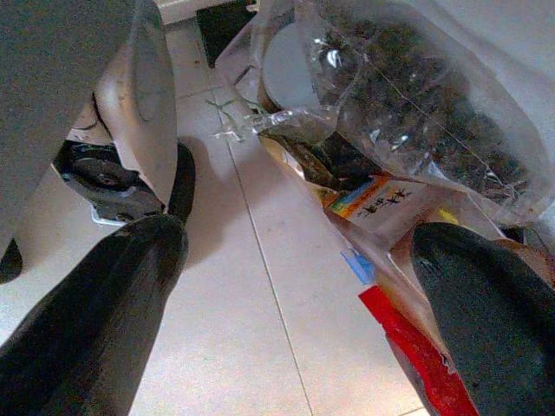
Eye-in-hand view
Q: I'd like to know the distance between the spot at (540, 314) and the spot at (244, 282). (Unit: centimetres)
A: Approx. 52.5 centimeters
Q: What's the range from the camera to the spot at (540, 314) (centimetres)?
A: Approx. 6.2 centimeters
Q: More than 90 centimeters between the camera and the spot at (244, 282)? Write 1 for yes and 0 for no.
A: 0
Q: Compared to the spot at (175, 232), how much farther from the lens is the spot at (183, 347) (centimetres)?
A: Approx. 46.8 centimeters
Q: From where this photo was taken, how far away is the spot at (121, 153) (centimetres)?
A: Approx. 23.9 centimeters
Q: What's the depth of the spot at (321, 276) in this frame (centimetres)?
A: Approx. 57.2 centimeters
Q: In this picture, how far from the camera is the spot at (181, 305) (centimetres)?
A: Approx. 55.7 centimeters
